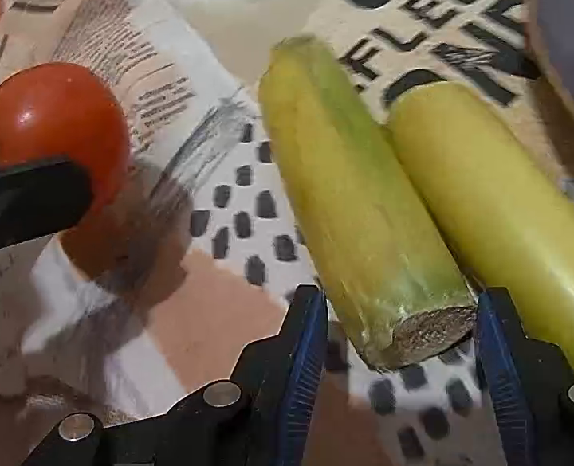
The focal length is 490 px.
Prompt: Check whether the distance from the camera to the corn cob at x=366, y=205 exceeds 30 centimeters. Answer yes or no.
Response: no

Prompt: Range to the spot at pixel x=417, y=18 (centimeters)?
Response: Maybe 19.2 centimeters.

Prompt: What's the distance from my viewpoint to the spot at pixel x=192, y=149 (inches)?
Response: 7.6 inches from the camera.

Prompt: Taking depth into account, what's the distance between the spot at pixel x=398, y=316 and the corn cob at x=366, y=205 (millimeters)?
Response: That's roughly 30 millimeters.

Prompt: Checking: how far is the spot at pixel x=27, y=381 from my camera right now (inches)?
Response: Maybe 6.0 inches.

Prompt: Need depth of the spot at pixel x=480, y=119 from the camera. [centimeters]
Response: I'd estimate 13.4 centimeters.

